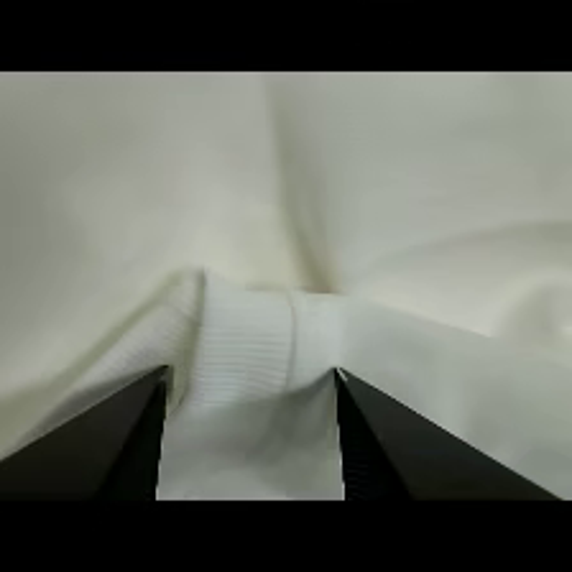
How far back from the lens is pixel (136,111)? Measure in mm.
Around 146 millimeters
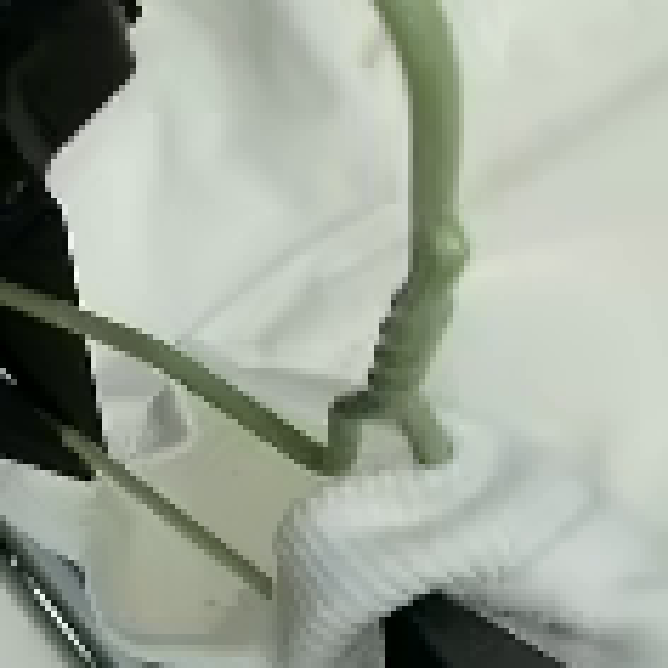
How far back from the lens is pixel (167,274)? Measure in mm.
Around 447 millimeters
